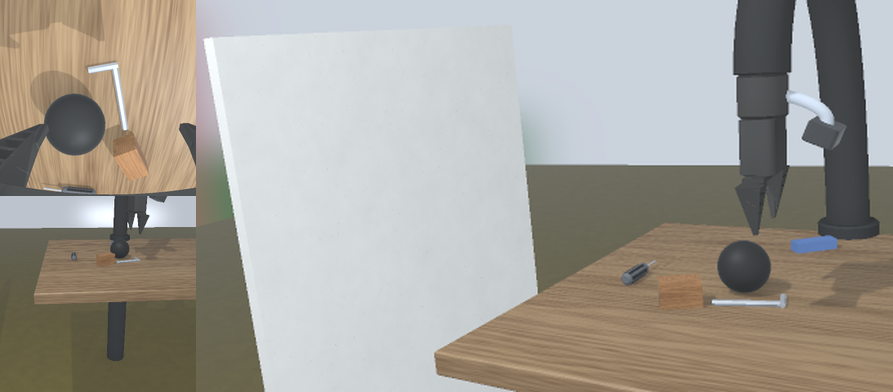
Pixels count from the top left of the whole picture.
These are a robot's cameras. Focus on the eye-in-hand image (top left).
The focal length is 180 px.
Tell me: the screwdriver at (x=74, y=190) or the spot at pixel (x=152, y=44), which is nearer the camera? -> The spot at pixel (x=152, y=44) sits closer.
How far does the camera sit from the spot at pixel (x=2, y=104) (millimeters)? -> 224 millimeters, roughly.
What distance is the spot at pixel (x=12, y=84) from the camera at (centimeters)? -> The spot at pixel (x=12, y=84) sits about 21.1 centimeters away.
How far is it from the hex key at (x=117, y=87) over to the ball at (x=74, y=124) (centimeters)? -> Around 6.9 centimeters.
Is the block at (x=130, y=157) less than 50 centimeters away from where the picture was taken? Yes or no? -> Yes.
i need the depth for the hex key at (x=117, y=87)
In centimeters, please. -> About 19.8 centimeters.
